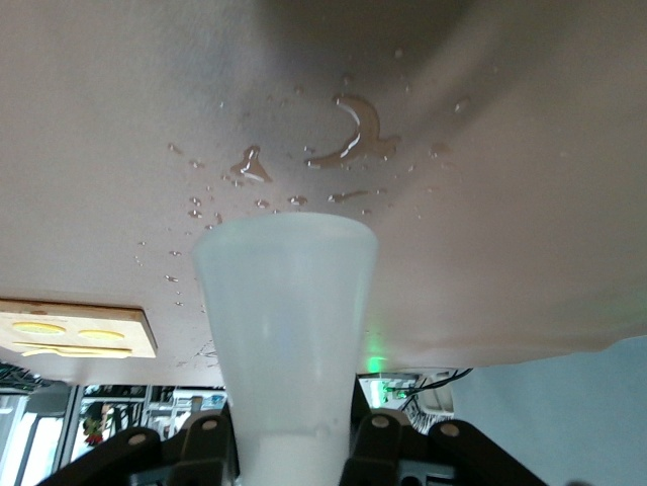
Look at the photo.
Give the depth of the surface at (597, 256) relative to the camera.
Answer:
34.0 cm.
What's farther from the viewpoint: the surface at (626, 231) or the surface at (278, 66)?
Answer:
The surface at (626, 231).
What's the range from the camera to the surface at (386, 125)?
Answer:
18.6 cm.
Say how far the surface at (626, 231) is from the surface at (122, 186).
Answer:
35.5 cm.
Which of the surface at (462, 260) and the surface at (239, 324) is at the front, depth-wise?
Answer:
The surface at (239, 324).
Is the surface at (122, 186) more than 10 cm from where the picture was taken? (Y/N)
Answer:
Y.
